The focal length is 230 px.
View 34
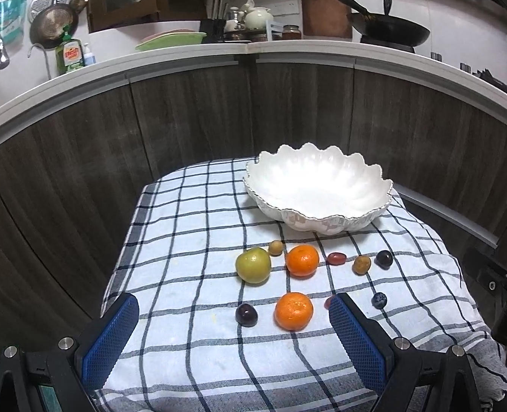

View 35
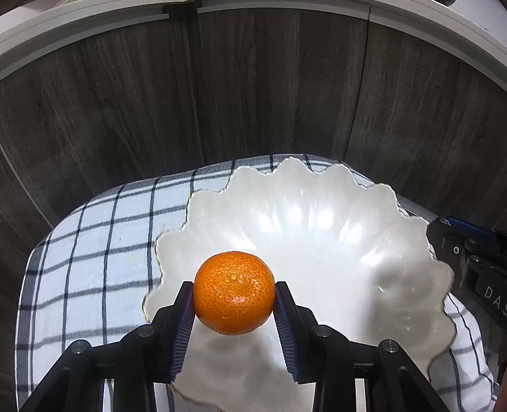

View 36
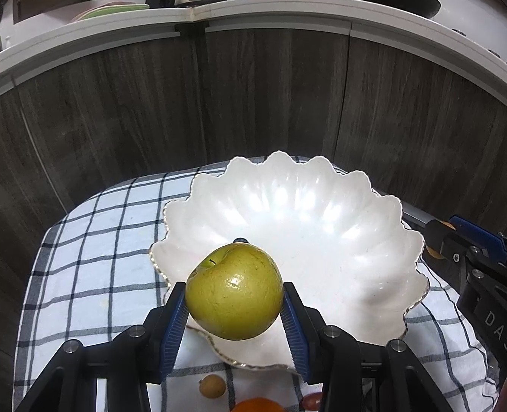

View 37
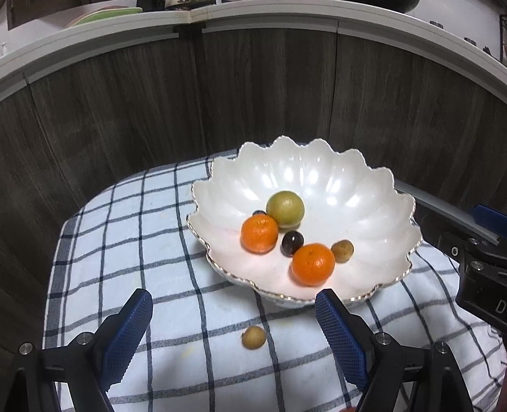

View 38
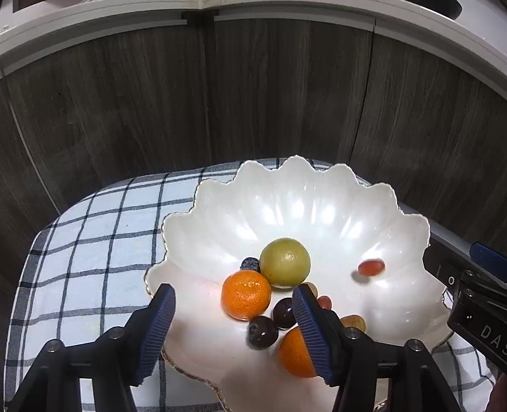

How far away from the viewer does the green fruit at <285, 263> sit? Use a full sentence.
The range from the camera to the green fruit at <285, 263> is 197mm.
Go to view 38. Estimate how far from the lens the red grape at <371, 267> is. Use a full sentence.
In camera coordinates, the red grape at <371, 267> has a depth of 209mm.
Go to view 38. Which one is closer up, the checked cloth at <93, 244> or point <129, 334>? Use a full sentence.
Of the checked cloth at <93, 244> and point <129, 334>, the shallower in depth is point <129, 334>.
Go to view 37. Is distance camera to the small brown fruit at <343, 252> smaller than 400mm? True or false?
true
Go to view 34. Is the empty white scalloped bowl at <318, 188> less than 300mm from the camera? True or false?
false
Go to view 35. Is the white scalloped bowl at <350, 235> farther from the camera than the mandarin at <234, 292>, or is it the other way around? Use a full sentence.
Given the white scalloped bowl at <350, 235> and the mandarin at <234, 292>, the farther one from the lens is the white scalloped bowl.
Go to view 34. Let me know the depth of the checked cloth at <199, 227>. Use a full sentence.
The range from the camera to the checked cloth at <199, 227> is 404mm.
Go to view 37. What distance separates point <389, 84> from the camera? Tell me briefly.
Point <389, 84> sits 378mm from the camera.
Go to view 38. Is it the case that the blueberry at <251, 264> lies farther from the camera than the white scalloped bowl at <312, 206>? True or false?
false
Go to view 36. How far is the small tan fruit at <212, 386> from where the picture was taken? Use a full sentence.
The small tan fruit at <212, 386> is at a depth of 146mm.
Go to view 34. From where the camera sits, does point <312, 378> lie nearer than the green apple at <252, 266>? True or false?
true
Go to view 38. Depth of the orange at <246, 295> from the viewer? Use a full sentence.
The distance between the lens and the orange at <246, 295> is 182mm.
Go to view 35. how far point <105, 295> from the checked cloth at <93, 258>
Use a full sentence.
Taking depth into account, point <105, 295> and the checked cloth at <93, 258> are 62mm apart.
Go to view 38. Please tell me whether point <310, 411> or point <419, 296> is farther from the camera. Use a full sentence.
Given point <310, 411> and point <419, 296>, the farther one from the lens is point <419, 296>.
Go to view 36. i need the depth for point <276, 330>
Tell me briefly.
Point <276, 330> is at a depth of 198mm.
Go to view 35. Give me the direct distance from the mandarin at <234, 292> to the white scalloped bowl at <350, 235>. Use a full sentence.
From the mandarin at <234, 292> to the white scalloped bowl at <350, 235> it is 210mm.
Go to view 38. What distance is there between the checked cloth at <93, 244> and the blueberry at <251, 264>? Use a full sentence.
In the real scene, the checked cloth at <93, 244> and the blueberry at <251, 264> are separated by 213mm, point to point.
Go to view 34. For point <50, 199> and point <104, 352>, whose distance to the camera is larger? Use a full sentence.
As for point <50, 199> and point <104, 352>, the farther away is point <50, 199>.
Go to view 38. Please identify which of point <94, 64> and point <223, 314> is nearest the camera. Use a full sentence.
Of point <94, 64> and point <223, 314>, the lower depth value goes to point <223, 314>.
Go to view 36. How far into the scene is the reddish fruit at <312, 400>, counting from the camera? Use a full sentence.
The range from the camera to the reddish fruit at <312, 400> is 139mm.
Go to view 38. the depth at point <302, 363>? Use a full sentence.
Judging by eye, point <302, 363> is 140mm from the camera.
